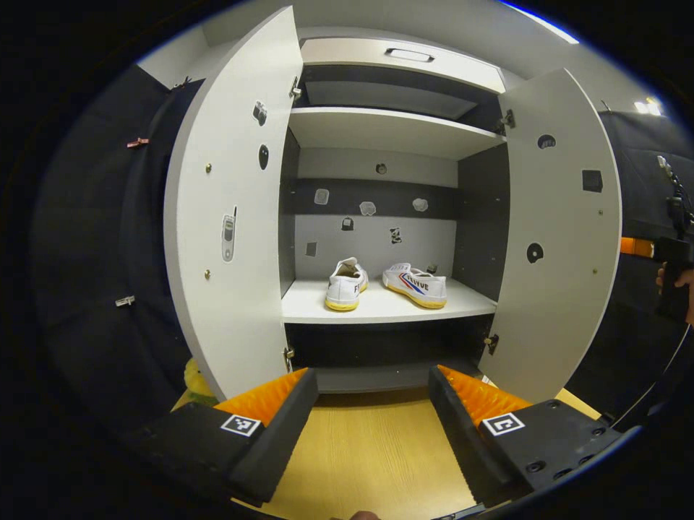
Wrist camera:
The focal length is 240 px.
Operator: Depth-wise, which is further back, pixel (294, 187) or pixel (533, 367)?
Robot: pixel (294, 187)
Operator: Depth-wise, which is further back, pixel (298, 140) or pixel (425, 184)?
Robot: pixel (425, 184)
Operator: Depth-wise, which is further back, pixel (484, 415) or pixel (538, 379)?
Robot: pixel (538, 379)
